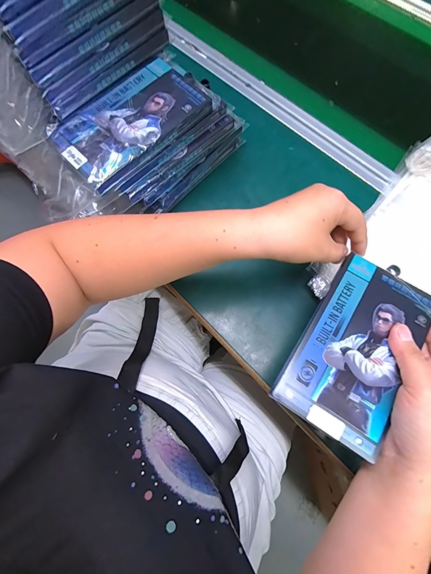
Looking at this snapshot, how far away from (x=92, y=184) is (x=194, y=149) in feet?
0.44

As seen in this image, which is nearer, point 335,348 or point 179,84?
point 335,348

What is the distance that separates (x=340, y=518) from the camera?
24.6cm

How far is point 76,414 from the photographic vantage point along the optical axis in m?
0.17

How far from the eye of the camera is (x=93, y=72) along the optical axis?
0.956ft

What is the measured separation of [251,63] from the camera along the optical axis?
1.393 ft

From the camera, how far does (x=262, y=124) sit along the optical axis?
402 mm

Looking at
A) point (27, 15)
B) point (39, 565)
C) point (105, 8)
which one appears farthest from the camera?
point (105, 8)

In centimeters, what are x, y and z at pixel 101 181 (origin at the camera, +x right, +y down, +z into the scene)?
(-11.6, -10.7, 27.9)

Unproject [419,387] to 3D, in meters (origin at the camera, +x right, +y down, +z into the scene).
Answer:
(0.159, 0.078, 0.214)

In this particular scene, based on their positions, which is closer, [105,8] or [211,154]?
[105,8]

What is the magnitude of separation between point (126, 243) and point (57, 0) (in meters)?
0.22

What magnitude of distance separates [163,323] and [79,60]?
0.34m

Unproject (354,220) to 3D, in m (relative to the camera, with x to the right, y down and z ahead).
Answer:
(0.126, -0.060, 0.249)

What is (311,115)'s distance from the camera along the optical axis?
0.46 meters

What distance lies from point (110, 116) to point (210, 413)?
1.210 ft

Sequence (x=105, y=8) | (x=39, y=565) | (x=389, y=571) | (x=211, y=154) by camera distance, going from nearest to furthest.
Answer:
(x=39, y=565), (x=389, y=571), (x=105, y=8), (x=211, y=154)

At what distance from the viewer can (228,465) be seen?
29.6 centimetres

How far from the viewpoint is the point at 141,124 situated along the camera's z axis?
0.974 ft

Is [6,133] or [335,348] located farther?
[6,133]

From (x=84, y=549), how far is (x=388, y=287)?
0.999 feet

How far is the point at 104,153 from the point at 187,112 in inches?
3.99

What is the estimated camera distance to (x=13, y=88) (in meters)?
0.26
